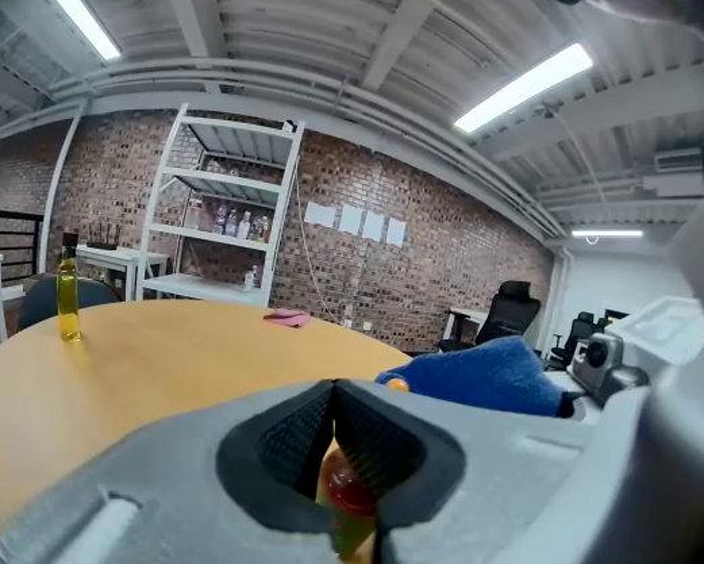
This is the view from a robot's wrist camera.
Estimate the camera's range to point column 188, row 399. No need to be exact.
0.2 metres.
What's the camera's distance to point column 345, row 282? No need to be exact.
2.2 metres.
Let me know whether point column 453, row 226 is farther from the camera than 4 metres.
No.
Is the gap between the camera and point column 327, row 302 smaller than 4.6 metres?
Yes.
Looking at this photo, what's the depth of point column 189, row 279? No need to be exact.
1.5 metres.
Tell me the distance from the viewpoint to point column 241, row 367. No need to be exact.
0.4 metres.
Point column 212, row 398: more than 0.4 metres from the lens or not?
No.
